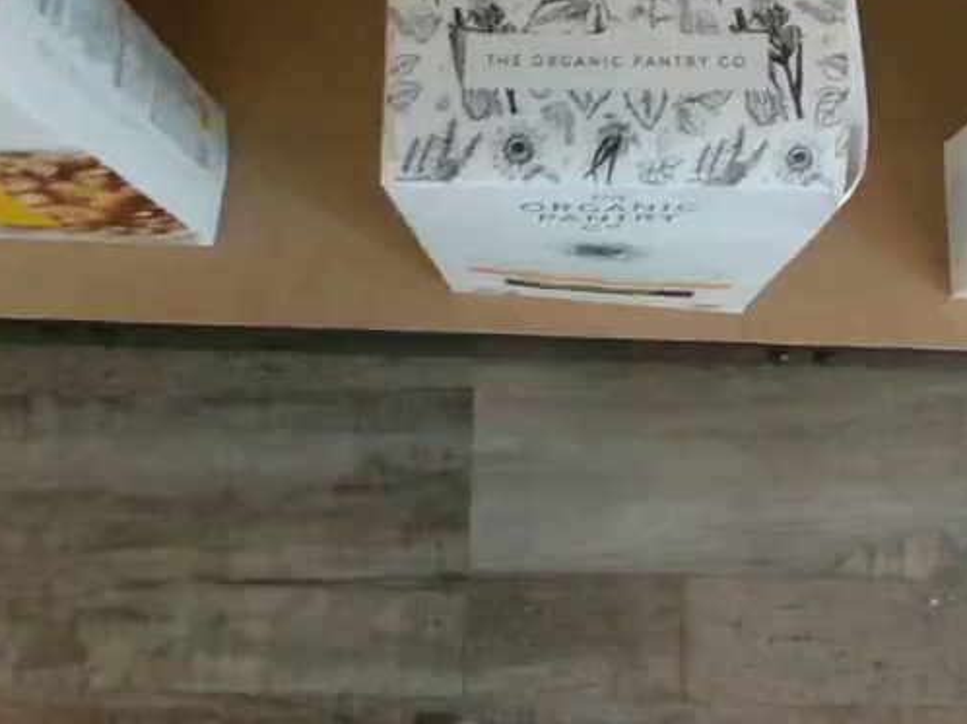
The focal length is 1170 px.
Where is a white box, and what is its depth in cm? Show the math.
Pixel: (606, 136)
Endpoints: (386, 120), (865, 147)
Apparent span = sqrt((865 - 386)**2 + (147 - 120)**2) = 480 px
Real span ~ 12.3 cm
Depth = focal length * real span / apparent span = 1170 * 12.3 / 480 = 30.0 cm
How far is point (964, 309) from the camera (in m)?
0.47
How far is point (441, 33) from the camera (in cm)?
30.2
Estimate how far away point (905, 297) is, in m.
0.48
